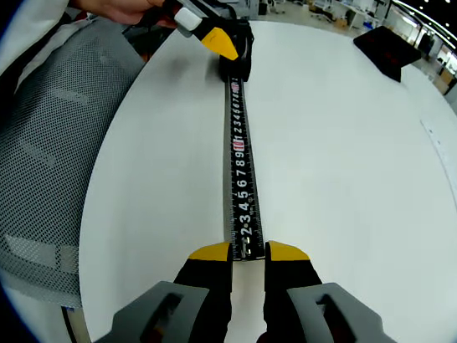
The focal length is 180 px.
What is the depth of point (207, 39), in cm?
19.1
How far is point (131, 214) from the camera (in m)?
0.14
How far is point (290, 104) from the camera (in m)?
0.23
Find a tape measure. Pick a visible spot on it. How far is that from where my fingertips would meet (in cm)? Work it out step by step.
Where the fingertips would meet: at (255, 234), depth ≈ 12.5 cm
Tape measure: at (245, 223), depth ≈ 12.5 cm
Forward = object depth - fingertip depth = 12.5 - 12.5 = 0.0 cm
Right of the fingertips ≈ -0.7 cm
Down from the fingertips ≈ -1.0 cm
Total distance = √(forward² + right² + down²) = √(0.0² + (-0.7)² + (-1.0)²) = 1.2 cm
